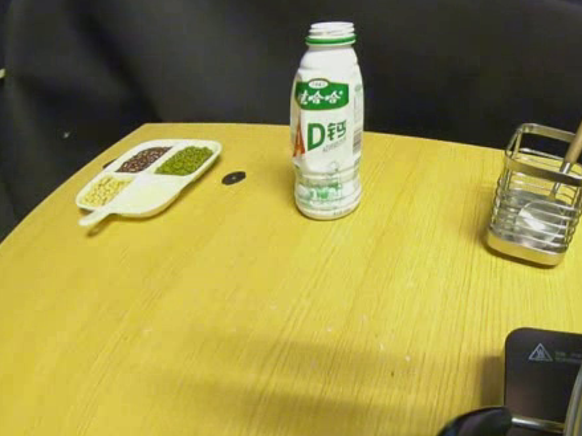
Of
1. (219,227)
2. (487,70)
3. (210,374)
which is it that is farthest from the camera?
(487,70)

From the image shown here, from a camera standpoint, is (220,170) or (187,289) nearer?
(187,289)

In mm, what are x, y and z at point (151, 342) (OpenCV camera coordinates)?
(-120, 99, 315)

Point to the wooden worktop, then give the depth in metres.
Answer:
(183, 384), 0.277 metres

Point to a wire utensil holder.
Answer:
(538, 206)

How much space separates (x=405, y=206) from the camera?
0.424m

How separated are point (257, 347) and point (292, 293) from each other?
6.2 centimetres

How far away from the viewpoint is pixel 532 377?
0.561ft

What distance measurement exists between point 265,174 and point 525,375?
1.316 ft

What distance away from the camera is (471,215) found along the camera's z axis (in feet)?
1.305

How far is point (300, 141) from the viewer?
372 millimetres

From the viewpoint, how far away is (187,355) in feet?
0.981

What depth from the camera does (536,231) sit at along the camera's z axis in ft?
1.014

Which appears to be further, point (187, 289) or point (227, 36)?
point (227, 36)

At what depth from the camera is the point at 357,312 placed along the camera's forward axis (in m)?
0.311

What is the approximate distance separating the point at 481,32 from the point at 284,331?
48.8cm

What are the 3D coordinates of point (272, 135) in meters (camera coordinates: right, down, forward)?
(-0.035, -0.132, 0.614)

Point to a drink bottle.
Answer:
[326,126]

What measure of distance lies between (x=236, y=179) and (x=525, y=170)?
32.9 cm

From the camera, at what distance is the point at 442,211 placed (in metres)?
0.409
